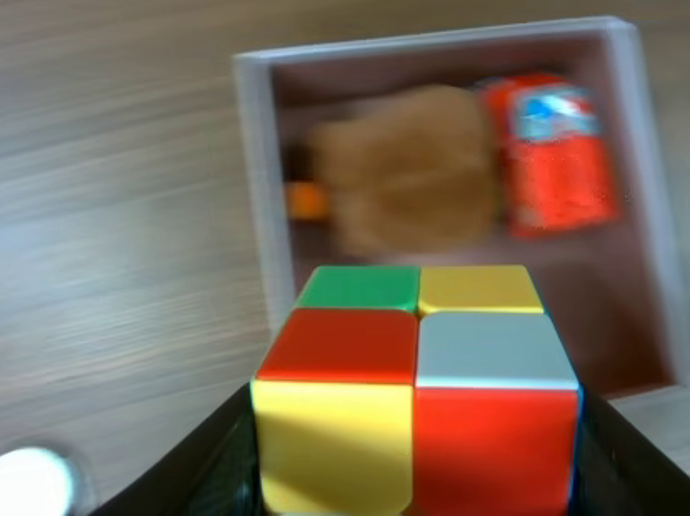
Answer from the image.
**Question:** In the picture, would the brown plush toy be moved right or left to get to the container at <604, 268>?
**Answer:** Right.

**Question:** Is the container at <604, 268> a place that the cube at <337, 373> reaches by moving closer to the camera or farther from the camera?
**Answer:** Farther.

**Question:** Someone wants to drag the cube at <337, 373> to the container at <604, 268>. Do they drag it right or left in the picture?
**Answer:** Right.

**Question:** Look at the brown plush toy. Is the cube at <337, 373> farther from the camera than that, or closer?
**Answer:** Closer.

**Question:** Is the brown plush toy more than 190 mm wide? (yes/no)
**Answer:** No.

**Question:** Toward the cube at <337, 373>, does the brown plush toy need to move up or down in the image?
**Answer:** Down.

